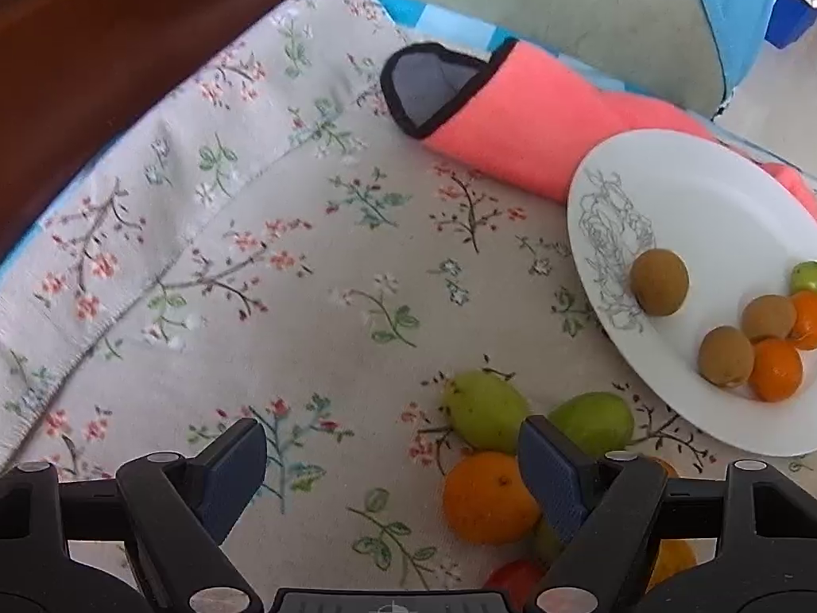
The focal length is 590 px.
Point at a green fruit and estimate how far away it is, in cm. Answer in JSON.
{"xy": [489, 409], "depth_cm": 20.5}
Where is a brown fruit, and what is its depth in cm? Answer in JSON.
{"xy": [656, 277], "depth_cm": 25.0}
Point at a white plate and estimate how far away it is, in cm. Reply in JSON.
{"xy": [674, 191], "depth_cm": 31.3}
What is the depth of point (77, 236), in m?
0.213
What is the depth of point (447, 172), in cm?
30.9
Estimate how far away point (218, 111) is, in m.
0.276
